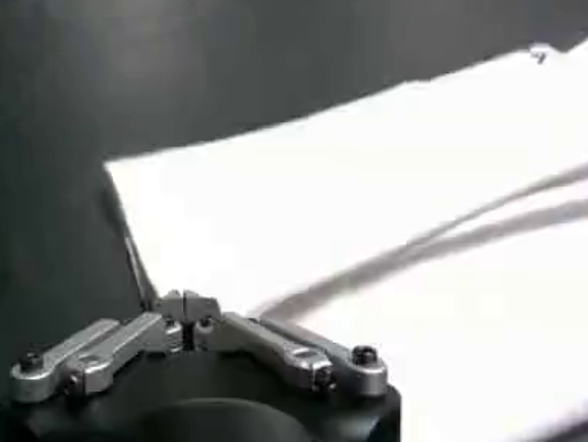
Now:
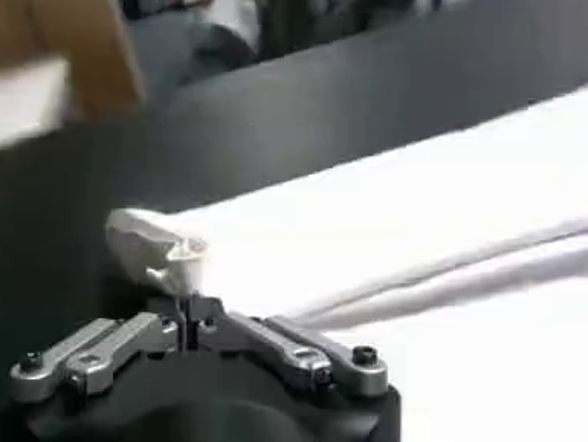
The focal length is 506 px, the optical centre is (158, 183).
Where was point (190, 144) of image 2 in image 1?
[20, 52]
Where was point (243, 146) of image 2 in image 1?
[73, 63]
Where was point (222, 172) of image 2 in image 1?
[49, 90]
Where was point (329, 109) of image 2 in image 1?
[157, 34]
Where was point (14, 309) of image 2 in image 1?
out of view
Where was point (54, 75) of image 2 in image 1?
out of view
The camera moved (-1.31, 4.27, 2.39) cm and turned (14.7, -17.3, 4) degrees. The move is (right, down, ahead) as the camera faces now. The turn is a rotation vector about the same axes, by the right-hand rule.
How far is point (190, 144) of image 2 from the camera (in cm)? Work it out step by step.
Match in image 1: (20, 52)
Lens distortion: small
Corrected for the turn = (20, 52) rotated by (-14.7, 17.3, -4) degrees = (175, 192)
Parallax in y = 192 - 144 = 48 px
Pixels from centre = 192 - 183 = 9 px
Depth = (focal length * move down - pixels from centre * move ahead) / parallax = (506 * 4.27 - 9 * 2.39) / 48 = (2160.62 - 21.51) / 48 = 2139.11 / 48 = 44.6 cm
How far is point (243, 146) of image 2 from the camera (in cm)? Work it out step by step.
Match in image 1: (73, 63)
Lens distortion: small
Corrected for the turn = (73, 63) rotated by (-14.7, 17.3, -4) degrees = (224, 197)
Parallax in y = 197 - 146 = 51 px
Pixels from centre = 197 - 183 = 14 px
Depth = (focal length * move down - pixels from centre * move ahead) / parallax = (506 * 4.27 - 14 * 2.39) / 51 = (2160.62 - 33.46) / 51 = 2127.16 / 51 = 41.7 cm
